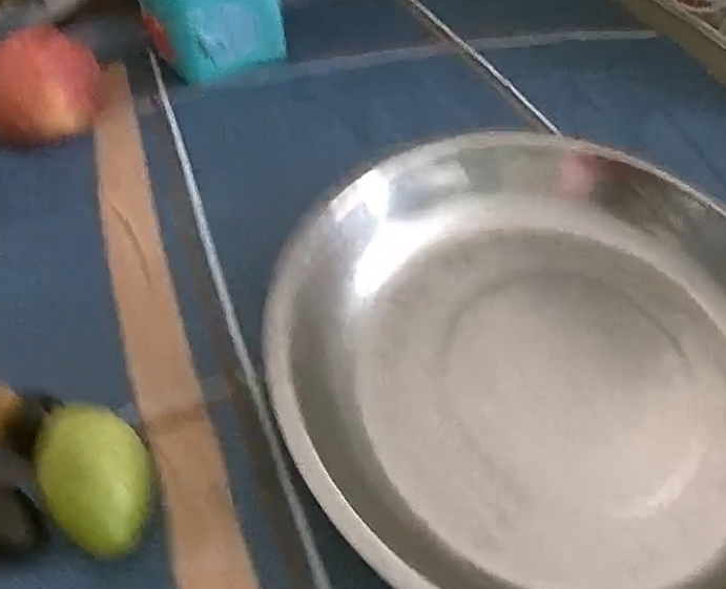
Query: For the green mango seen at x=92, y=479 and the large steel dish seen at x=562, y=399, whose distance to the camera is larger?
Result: The large steel dish
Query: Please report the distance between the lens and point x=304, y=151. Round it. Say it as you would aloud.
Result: Thirty-four centimetres
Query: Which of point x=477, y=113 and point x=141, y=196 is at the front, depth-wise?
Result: Point x=141, y=196
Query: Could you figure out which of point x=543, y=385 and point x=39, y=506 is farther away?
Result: Point x=543, y=385
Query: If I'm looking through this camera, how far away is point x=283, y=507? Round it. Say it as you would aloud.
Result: Twenty-one centimetres
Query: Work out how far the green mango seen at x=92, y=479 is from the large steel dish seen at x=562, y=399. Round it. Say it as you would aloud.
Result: Seventeen centimetres
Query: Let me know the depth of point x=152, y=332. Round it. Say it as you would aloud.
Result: Twenty-six centimetres
